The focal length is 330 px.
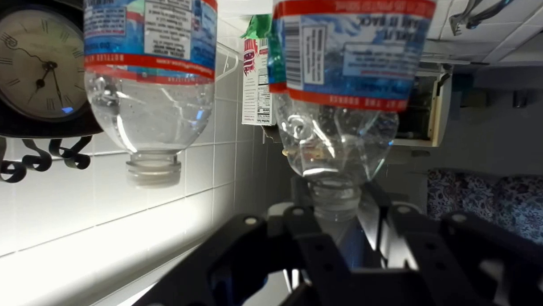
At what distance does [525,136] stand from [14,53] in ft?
4.89

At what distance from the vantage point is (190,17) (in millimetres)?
156

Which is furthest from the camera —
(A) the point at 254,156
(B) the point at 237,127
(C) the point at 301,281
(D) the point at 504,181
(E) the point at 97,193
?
(D) the point at 504,181

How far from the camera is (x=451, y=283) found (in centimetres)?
7.9

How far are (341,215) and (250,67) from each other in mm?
491

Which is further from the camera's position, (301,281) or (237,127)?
(237,127)

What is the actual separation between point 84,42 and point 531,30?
0.62 metres

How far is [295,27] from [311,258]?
86mm

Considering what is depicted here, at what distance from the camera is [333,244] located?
97 millimetres

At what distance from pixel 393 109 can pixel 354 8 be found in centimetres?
4.1

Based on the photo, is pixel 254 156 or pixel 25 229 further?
pixel 254 156

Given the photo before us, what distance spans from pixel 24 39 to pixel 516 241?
1.573 feet

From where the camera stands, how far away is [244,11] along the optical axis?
435mm

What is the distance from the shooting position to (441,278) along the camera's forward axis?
8.1 cm

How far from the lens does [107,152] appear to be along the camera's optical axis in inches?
21.05

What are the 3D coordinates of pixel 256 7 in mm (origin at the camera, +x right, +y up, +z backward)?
(-19, 184, -416)

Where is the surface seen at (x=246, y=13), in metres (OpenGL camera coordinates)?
(-0.034, 0.187, -0.438)

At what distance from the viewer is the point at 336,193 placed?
0.502ft

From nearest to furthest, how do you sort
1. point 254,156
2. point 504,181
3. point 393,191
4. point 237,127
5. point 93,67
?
point 93,67 → point 237,127 → point 254,156 → point 504,181 → point 393,191

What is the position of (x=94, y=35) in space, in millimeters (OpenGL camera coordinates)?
(-80, 53, -149)

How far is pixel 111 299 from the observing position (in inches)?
21.15

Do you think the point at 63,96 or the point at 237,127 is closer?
the point at 63,96

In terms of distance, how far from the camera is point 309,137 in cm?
14.5
